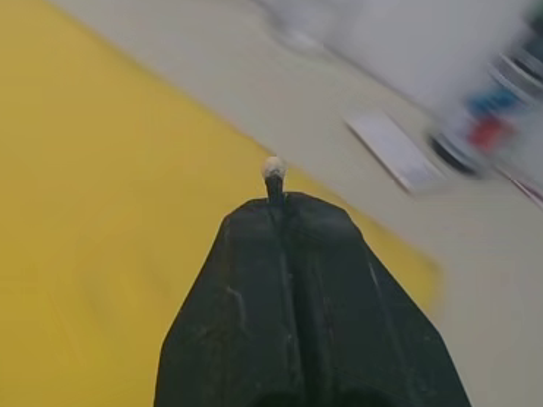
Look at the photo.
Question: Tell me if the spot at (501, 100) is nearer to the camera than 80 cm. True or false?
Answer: true

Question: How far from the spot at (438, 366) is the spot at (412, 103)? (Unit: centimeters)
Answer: 51.2 cm

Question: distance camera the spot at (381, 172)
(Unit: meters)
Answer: 0.441 m

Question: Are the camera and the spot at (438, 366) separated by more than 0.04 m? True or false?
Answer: true

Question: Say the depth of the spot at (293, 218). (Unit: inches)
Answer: 3.3 in

